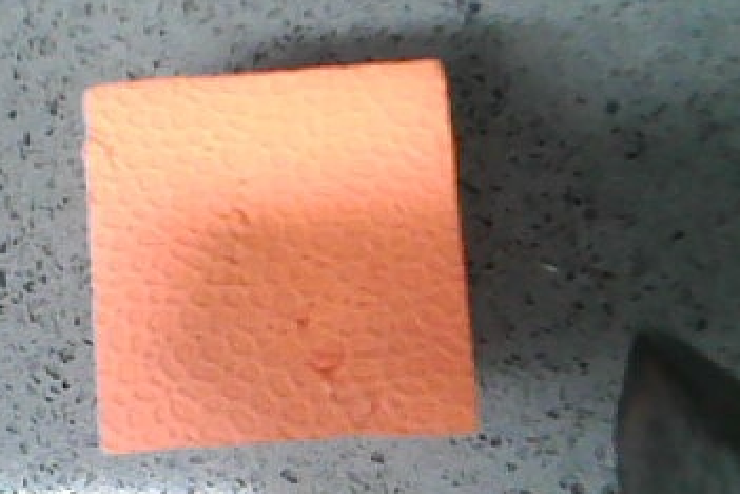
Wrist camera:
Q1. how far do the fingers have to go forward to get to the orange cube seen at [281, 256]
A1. 2.0 inches.

